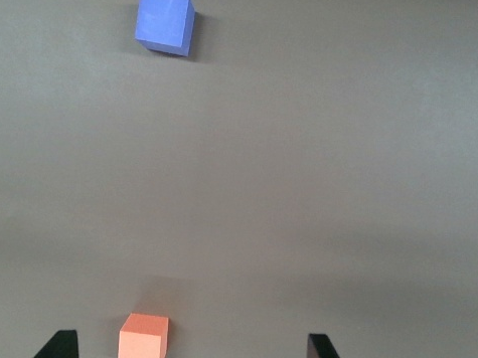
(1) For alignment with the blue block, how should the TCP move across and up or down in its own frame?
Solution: It needs 53 mm to the left and 248 mm up.
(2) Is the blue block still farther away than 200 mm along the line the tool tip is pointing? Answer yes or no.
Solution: Yes
